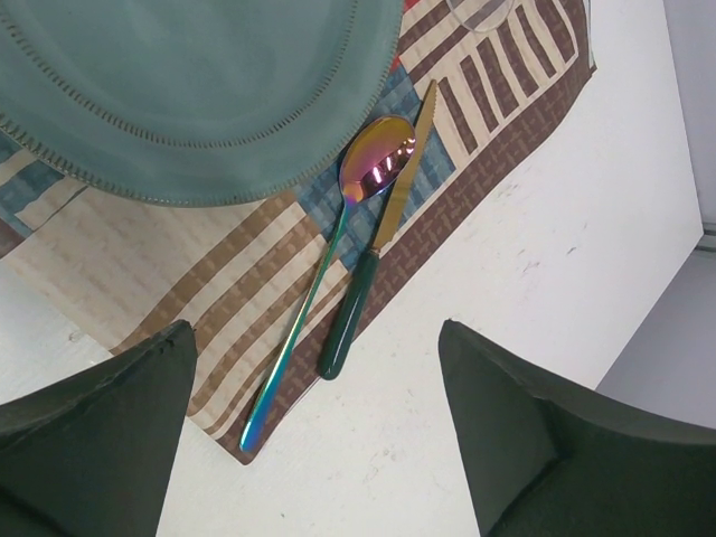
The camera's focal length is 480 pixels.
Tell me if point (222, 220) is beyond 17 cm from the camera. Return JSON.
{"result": true}
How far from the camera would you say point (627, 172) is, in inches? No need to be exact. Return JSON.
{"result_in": 18}
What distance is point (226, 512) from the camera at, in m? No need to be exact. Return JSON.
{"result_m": 0.28}
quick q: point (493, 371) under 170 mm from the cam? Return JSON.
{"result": true}
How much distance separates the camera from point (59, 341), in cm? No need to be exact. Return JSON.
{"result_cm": 21}
